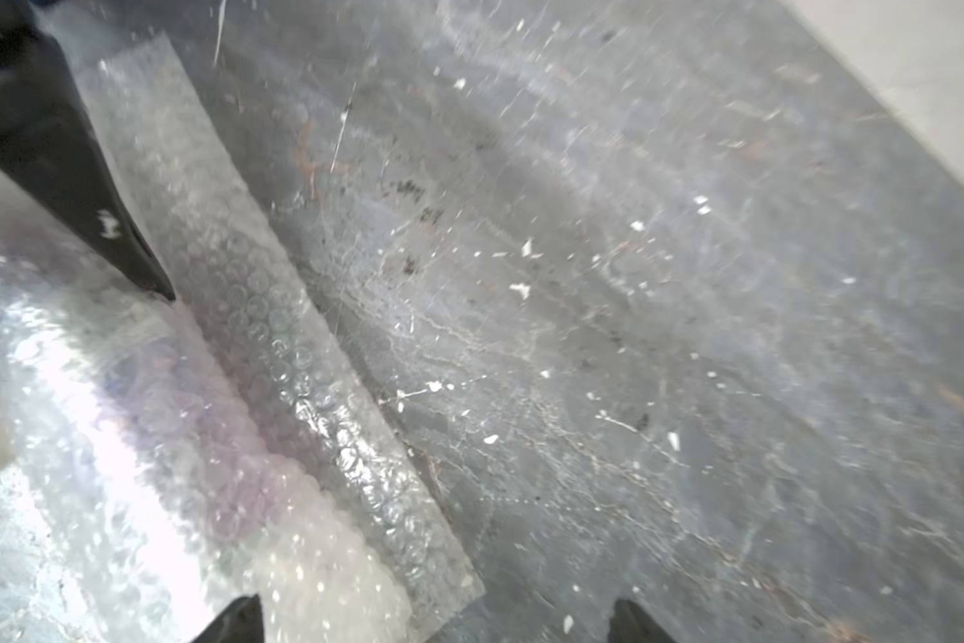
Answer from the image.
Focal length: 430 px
gap between jaw tips and the bubble wrap at [212, 239]? Use mm.
approx. 203 millimetres
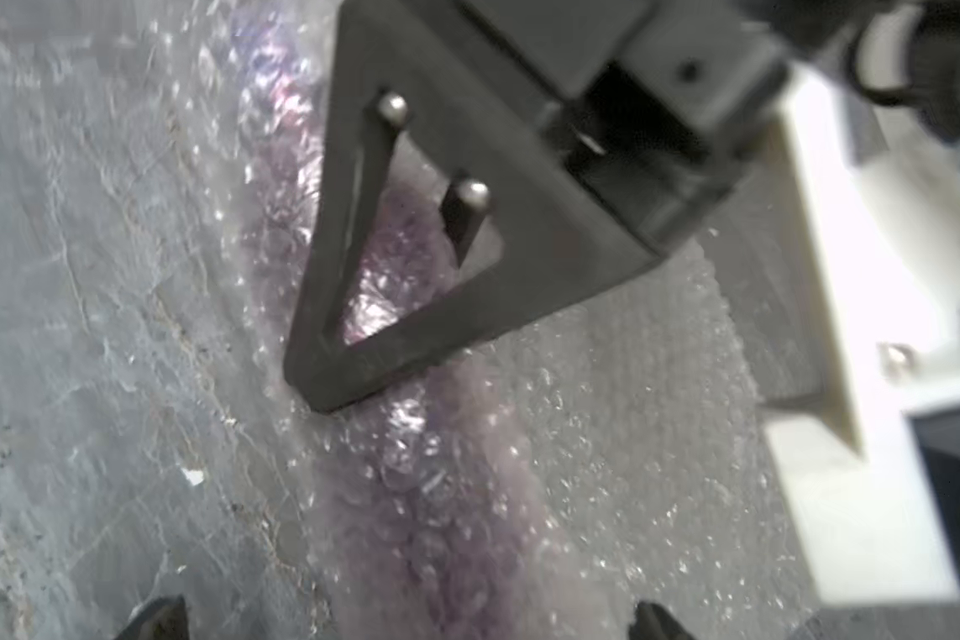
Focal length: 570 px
gap between jaw tips and the bubble wrap at [548, 485]? Use mm.
approx. 125 millimetres
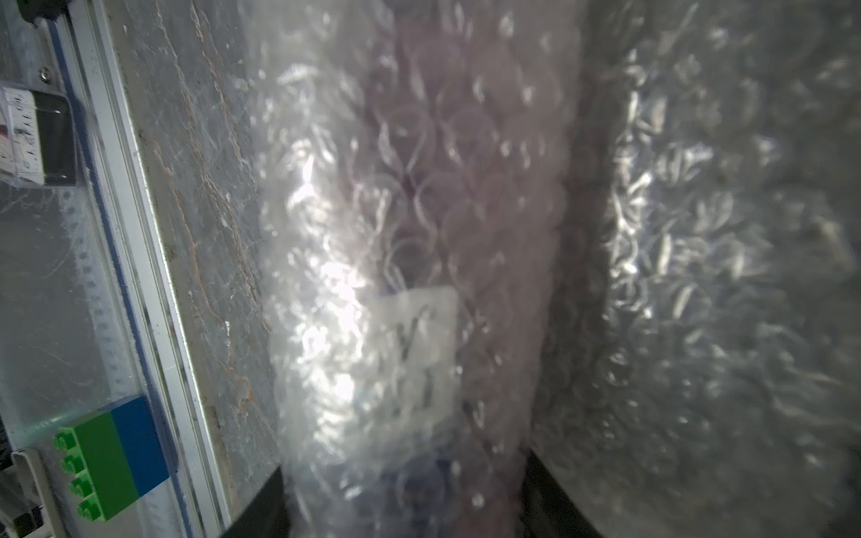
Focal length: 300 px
gap between jaw tips and the bubble wrap at [697, 410]? Use mm.
approx. 81 millimetres
